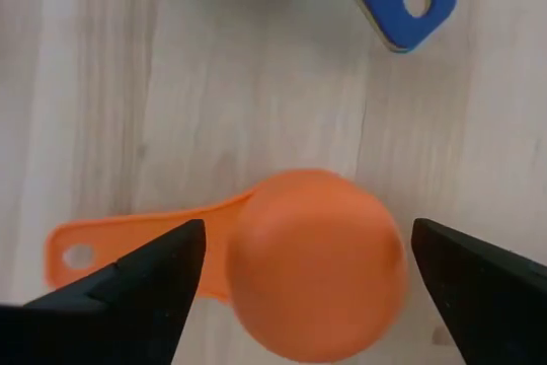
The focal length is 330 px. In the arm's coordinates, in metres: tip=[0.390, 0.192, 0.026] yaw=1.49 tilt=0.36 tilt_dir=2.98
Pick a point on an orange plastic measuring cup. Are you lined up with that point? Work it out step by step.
Orange plastic measuring cup: at (312, 265)
Where the gripper would land: (312, 237)
Gap right in the image ≈ 0.000 m
Gap up in the image ≈ -0.008 m
Image right, in the arm's axes = (cos(yaw), sin(yaw)) = (cos(1.49), sin(1.49)) = (0.081, 0.997)
Image up, in the arm's axes = (-sin(yaw), cos(yaw)) = (-0.997, 0.081)
Move = gap right × image right + gap up × image up = 0.000 × (0.081, 0.997) + (-0.008) × (-0.997, 0.081) = (0.008, -0.001) m
New position = tip + move = (0.390, 0.192) + (0.008, -0.001) = (0.398, 0.191) m
Distance to move = √(0.008² + (-0.001)²) = 0.008 m
Lined up (within 0.02 m)? 0.008 < 0.02, so yes
